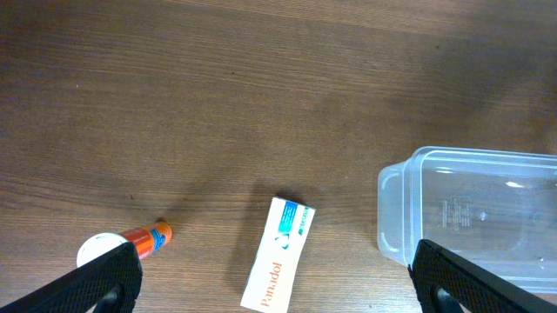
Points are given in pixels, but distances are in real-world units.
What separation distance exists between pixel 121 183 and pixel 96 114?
9.0 cm

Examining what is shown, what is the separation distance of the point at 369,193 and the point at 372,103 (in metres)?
0.12

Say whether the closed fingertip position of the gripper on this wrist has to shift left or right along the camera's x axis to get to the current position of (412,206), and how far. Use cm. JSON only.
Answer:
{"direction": "right", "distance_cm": 12.9}

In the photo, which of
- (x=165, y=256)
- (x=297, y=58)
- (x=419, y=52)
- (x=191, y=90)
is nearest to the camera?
(x=165, y=256)

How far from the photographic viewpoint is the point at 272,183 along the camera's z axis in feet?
1.15

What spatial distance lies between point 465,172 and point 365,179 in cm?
14.2

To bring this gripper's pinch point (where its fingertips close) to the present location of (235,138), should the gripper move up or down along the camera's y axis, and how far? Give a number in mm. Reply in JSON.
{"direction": "up", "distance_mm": 56}

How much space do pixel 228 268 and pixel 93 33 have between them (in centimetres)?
33.4

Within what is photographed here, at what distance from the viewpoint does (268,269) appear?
0.995ft

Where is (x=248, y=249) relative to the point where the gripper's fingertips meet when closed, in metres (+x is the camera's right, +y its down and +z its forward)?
(-0.036, 0.076, 0.238)

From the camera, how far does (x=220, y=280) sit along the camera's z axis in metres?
0.32

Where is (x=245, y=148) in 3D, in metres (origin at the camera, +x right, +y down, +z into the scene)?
(-0.042, -0.011, 0.352)

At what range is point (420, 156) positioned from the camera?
0.27 m

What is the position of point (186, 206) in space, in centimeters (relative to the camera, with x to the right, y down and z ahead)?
(-10.9, 5.8, 33.2)

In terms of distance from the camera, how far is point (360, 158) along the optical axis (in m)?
0.37

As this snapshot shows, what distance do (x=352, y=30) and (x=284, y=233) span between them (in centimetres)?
29.3

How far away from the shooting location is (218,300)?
321mm

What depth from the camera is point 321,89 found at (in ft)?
1.24

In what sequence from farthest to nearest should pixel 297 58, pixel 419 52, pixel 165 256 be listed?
1. pixel 419 52
2. pixel 297 58
3. pixel 165 256

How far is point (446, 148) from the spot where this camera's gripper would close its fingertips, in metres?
0.25

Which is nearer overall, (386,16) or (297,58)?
(297,58)

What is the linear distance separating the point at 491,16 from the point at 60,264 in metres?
0.67

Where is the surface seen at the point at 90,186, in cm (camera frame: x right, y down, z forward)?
(-21.8, 3.4, 32.2)

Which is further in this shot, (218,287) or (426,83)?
(426,83)

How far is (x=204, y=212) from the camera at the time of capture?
0.33 m

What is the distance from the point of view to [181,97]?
0.35 m
